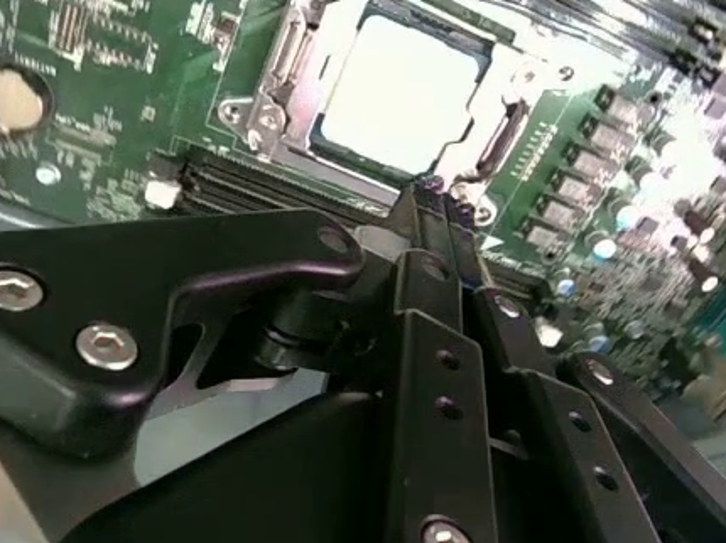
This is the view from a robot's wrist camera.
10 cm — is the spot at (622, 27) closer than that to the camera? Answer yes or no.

no

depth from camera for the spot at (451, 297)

11.3 cm

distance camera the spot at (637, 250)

24.9 cm

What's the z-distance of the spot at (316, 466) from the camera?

7.4 cm

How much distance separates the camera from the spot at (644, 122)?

22.2 cm

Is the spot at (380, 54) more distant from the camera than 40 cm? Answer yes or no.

no

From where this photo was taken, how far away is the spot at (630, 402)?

11.2 cm

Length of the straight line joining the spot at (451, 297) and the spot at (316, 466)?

4.7 cm

